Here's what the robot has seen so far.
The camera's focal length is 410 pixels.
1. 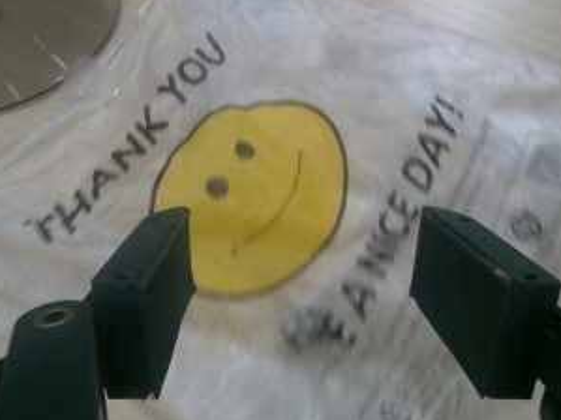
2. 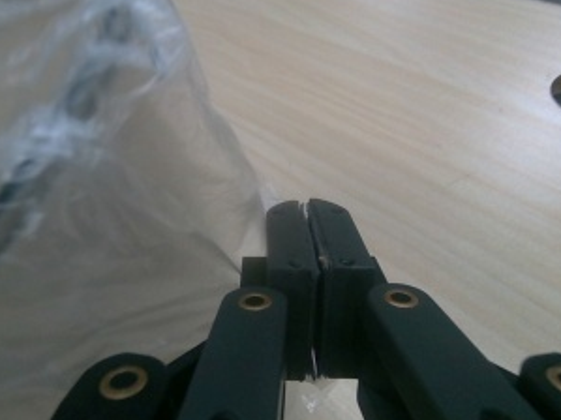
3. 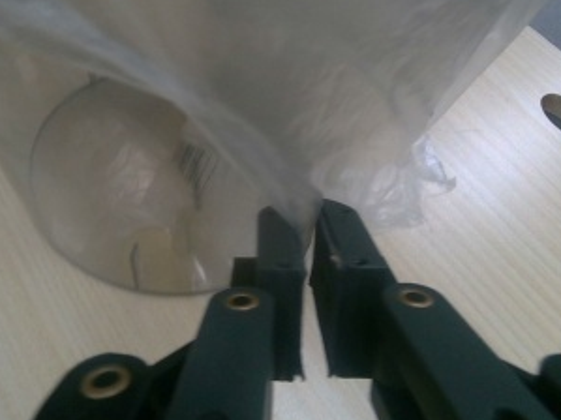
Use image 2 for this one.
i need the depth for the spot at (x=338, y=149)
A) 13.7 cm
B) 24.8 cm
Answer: B) 24.8 cm
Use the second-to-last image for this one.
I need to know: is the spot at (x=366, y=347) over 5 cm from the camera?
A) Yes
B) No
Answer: A) Yes
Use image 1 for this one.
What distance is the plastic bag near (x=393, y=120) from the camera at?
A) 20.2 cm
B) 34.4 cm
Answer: A) 20.2 cm
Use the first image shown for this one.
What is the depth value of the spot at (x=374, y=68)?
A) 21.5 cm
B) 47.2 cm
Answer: A) 21.5 cm
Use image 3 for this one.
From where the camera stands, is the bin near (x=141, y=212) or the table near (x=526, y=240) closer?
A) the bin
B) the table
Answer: A) the bin
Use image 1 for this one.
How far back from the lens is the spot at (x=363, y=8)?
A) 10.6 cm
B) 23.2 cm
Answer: B) 23.2 cm
